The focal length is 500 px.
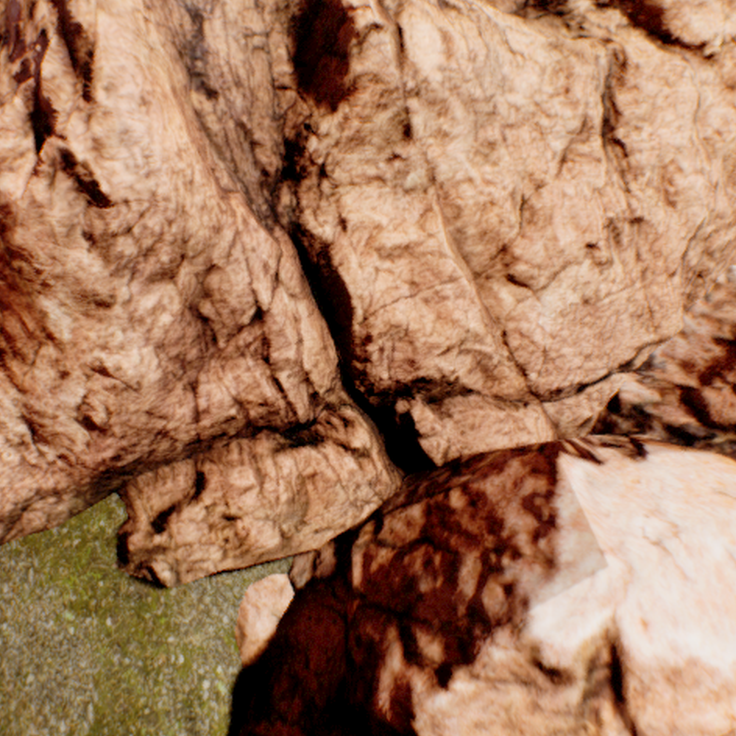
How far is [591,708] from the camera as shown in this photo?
3.69 m

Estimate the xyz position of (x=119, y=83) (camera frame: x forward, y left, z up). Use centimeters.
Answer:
(377, 196, 222)

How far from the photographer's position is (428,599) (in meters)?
4.33

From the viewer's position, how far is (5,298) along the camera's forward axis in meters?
4.38

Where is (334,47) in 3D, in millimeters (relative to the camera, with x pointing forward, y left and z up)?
(4935, 356, 3161)

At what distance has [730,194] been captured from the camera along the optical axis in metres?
6.28

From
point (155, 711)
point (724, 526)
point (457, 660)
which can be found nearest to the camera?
point (457, 660)

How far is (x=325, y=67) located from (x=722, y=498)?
553 cm

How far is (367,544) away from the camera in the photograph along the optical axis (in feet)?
17.5

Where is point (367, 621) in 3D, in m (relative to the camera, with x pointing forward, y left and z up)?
(4.50, 0.03, -2.29)

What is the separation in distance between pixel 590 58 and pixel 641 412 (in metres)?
3.98

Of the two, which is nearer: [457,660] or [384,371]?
[457,660]

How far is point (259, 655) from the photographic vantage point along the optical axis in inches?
207

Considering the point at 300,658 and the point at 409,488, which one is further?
the point at 409,488

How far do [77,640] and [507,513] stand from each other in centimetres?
471

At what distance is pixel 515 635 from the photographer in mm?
3792

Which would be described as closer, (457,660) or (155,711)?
(457,660)

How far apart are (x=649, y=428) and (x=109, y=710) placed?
21.7 feet

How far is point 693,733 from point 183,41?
6.98 meters

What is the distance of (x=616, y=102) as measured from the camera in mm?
5748

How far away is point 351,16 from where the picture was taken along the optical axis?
470 centimetres

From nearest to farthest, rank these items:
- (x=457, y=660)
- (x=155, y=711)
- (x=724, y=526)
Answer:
(x=457, y=660) < (x=724, y=526) < (x=155, y=711)

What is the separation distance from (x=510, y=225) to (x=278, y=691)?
5517 millimetres
